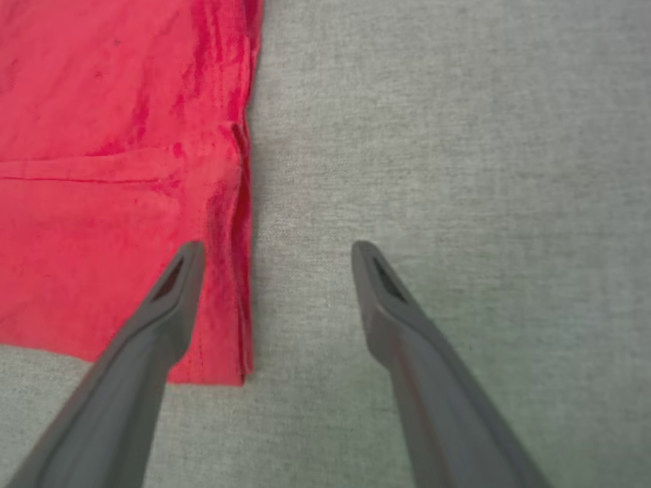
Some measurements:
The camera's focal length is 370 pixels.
**Question:** what is distance of the point at <374, 203> to the camera
**Answer:** From the viewpoint of this photo, the point at <374, 203> is 13 cm away.

**Question:** 9 cm — is the point at <382, 425> closer than that to the camera? Yes or no?
**Answer:** no

**Question:** Find the depth of the point at <20, 162>.
**Answer:** From where the picture was taken, the point at <20, 162> is about 15 cm away.

**Question:** Camera-to-point at <327, 487> range?
**Answer:** The point at <327, 487> lies at roughly 12 cm from the camera.

**Question:** Where along the depth axis is the point at <634, 242>, counting from the camera?
**Answer:** From the viewpoint of this photo, the point at <634, 242> is 13 cm away.

